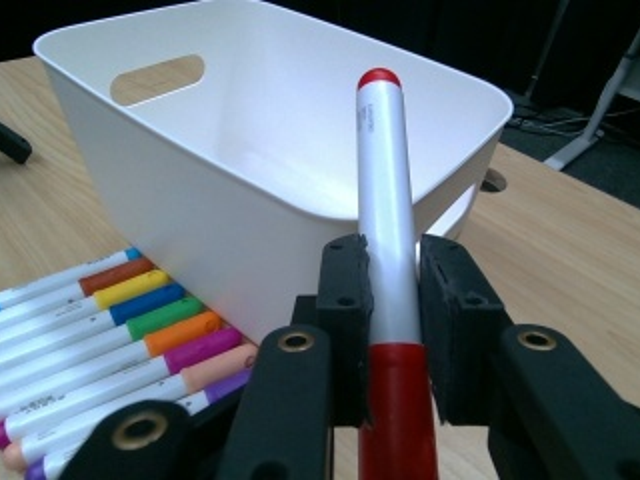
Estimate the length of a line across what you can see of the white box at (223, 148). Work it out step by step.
Physical size ≈ 23.5 cm
Endpoints: (109, 211), (403, 50)
Size in pixels = √((403 − 109)² + (211 − 50)²) = 335 px
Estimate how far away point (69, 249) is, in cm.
33.5
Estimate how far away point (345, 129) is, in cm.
36.7
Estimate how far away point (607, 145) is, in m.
1.98
